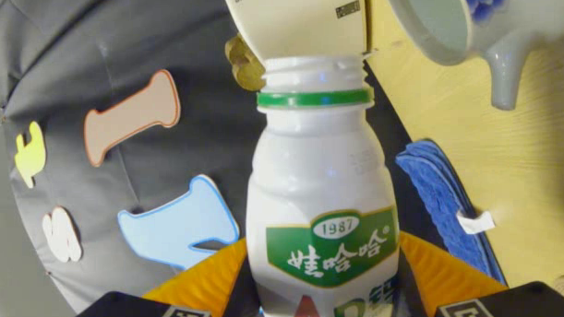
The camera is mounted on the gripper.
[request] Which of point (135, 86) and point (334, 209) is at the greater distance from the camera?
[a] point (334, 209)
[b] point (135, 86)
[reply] b
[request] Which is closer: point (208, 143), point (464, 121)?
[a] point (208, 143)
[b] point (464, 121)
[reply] b
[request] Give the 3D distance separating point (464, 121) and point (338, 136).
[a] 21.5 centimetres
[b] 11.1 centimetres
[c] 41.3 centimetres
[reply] a
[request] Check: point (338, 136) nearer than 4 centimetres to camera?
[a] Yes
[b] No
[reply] b
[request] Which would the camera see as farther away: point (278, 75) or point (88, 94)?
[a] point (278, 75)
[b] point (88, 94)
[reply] b
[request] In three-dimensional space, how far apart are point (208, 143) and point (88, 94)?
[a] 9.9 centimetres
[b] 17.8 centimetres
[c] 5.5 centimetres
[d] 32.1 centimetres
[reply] d
